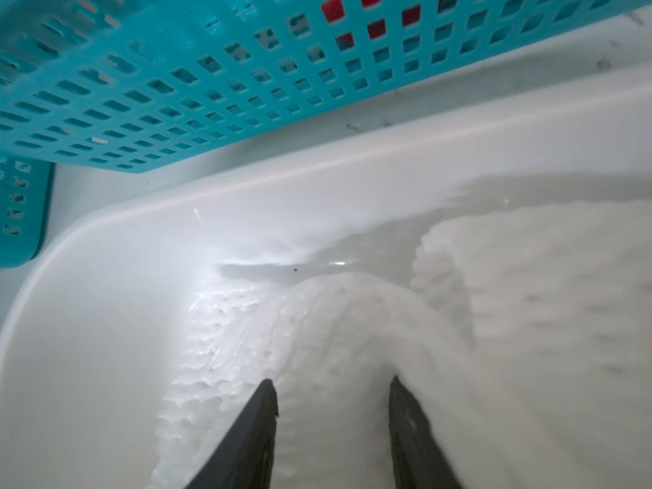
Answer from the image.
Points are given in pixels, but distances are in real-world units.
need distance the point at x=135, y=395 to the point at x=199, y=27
Around 13.6cm, point to point.
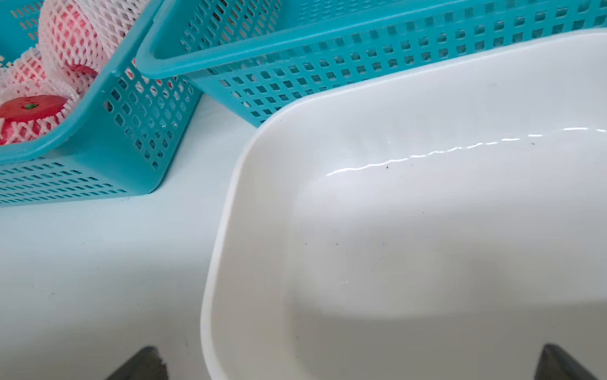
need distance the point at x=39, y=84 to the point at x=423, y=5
Around 38.0cm, point to point.
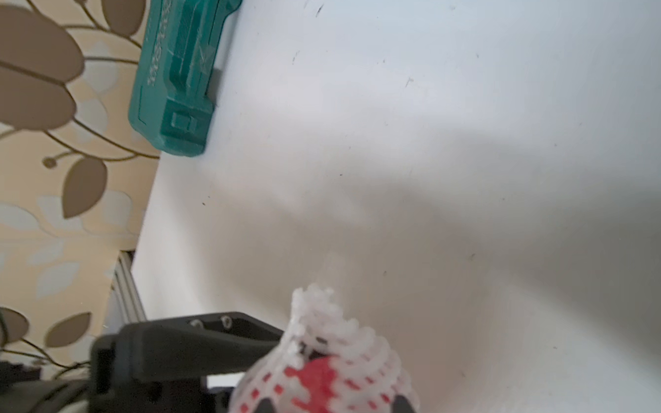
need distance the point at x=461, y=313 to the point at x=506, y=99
Around 9.6cm, point to point.
